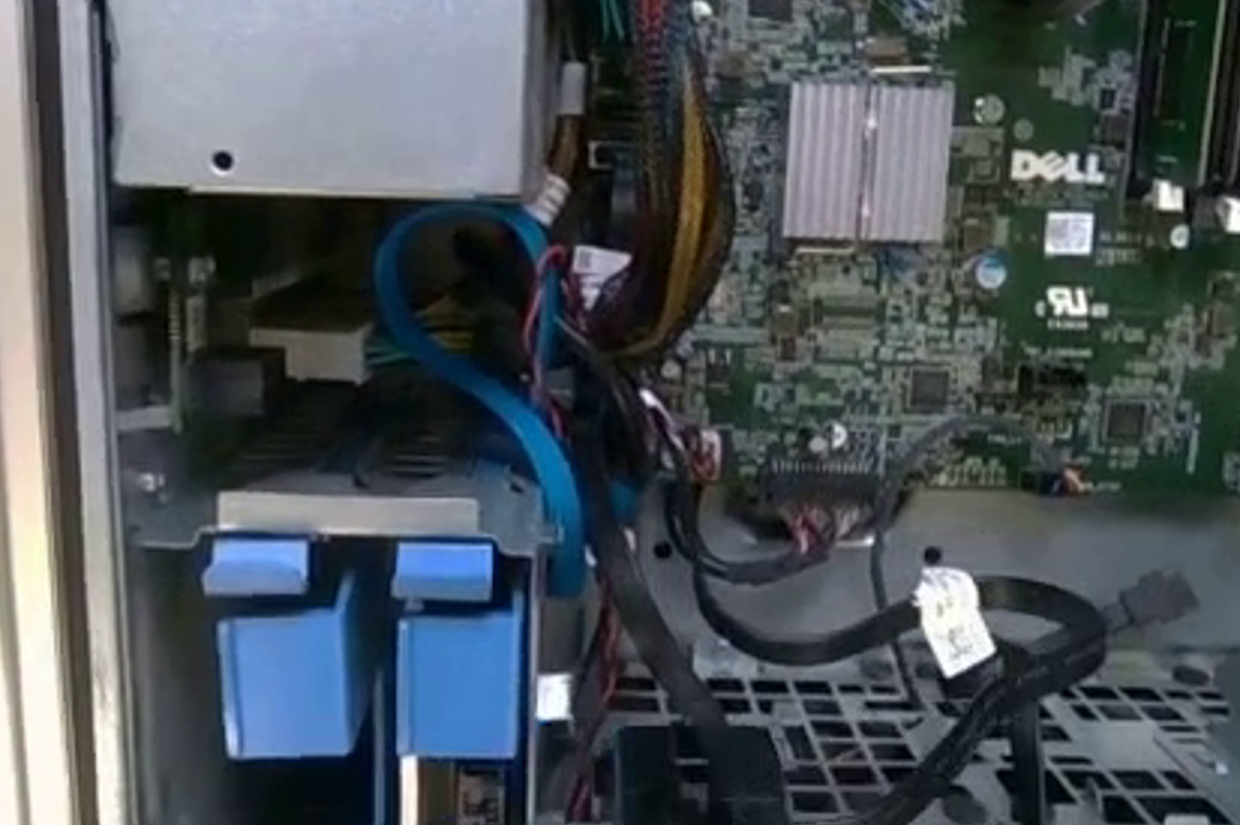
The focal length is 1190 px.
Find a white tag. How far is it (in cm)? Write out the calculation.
Location: (944, 598)
Endpoints: (938, 567), (967, 668)
Size in the image = sqrt((967 - 938)^2 + (668 - 567)^2) = 105 px
Real size: about 2.1 cm
Distance from the camera = focal length * real size / size in the image = 1190 * 2.1 / 105 = 23.8 cm
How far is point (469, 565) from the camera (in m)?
0.200
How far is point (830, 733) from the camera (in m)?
0.323
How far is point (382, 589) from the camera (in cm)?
22.2
